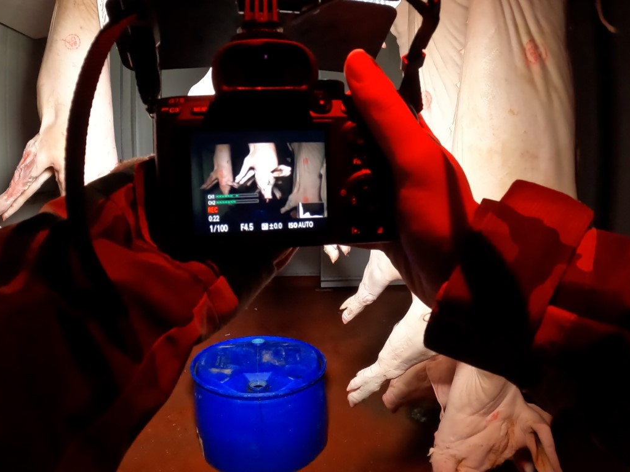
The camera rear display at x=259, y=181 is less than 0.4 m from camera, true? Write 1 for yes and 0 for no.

1

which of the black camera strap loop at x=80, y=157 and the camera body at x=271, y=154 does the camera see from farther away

the camera body

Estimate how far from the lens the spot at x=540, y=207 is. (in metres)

~0.220 m

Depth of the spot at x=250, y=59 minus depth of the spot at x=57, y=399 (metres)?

~0.043 m

